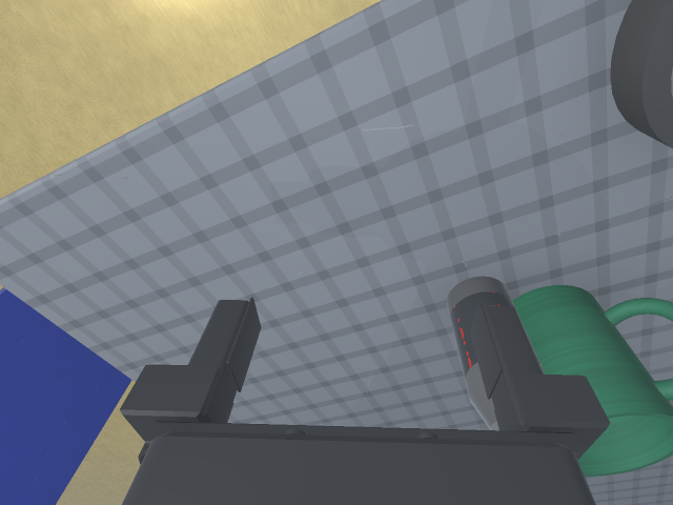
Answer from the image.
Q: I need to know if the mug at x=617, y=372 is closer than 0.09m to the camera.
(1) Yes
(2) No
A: 2
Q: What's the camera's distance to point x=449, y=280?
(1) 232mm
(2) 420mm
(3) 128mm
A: 1
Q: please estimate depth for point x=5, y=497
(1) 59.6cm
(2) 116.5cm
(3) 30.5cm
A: 2
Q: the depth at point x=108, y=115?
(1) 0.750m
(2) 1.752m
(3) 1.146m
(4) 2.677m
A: 3
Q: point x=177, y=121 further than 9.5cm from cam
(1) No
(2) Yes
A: 2
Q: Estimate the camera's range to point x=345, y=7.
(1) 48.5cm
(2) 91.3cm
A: 2
